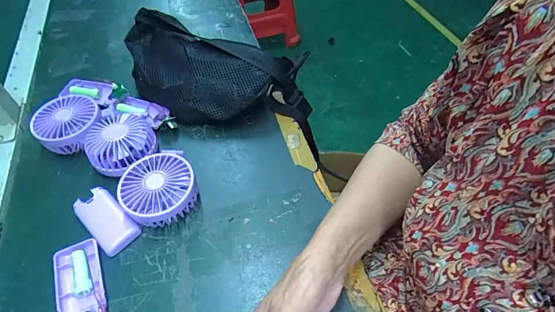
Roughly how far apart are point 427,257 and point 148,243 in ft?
0.98

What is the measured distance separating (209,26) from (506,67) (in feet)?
1.87

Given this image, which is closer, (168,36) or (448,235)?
(448,235)

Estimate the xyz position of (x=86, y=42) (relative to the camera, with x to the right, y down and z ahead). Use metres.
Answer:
(-0.370, -0.220, 0.640)

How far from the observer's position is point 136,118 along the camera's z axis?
0.46 metres

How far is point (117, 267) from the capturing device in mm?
369

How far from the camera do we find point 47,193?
17.55 inches

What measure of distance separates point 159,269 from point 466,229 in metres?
0.30

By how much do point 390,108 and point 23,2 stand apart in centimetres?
145.7

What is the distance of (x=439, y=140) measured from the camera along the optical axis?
0.999 ft

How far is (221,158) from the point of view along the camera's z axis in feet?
1.52

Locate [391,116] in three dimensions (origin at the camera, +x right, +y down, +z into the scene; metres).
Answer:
(0.558, -0.194, 1.624)

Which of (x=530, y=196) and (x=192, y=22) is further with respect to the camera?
(x=192, y=22)

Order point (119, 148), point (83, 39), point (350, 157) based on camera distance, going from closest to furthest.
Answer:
1. point (119, 148)
2. point (83, 39)
3. point (350, 157)

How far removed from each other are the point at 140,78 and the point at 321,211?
350 mm

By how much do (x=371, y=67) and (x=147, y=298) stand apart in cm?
179.3

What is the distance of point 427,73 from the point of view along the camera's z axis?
1.84 metres

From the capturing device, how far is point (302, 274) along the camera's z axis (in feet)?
0.92

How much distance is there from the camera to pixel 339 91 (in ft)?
5.70

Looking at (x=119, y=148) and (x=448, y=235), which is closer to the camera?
(x=448, y=235)

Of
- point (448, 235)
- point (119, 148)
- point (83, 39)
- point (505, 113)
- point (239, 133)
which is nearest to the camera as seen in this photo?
point (505, 113)

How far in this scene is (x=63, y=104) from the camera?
48.0 cm

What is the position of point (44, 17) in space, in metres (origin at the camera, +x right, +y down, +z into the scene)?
(-0.479, -0.284, 0.680)
